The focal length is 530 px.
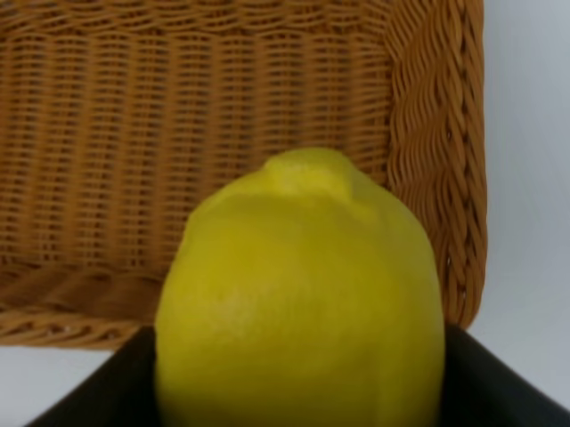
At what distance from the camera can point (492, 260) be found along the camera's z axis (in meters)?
0.271

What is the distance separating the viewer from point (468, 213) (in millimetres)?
211

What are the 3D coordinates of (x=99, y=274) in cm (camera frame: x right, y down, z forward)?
(-9.4, 2.9, 27.2)

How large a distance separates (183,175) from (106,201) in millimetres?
43

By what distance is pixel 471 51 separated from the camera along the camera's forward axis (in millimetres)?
217

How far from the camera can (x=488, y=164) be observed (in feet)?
0.918

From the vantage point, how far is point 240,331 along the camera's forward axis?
8.6cm

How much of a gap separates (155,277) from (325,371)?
197 mm

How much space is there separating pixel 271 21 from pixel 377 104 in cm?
7.2

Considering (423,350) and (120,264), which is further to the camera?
(120,264)

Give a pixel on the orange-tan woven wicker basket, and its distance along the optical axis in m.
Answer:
(179,133), 0.289 m

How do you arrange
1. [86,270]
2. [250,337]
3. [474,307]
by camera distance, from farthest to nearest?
[86,270], [474,307], [250,337]

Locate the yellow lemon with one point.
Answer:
[303,294]

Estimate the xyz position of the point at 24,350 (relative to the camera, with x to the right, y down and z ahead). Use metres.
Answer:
(-0.140, 0.071, 0.291)

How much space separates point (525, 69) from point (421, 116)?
0.269 ft

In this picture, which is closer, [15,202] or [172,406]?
[172,406]

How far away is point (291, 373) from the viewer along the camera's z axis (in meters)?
0.086

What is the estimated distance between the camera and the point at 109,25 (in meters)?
0.299

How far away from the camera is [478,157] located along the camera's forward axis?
0.212 metres
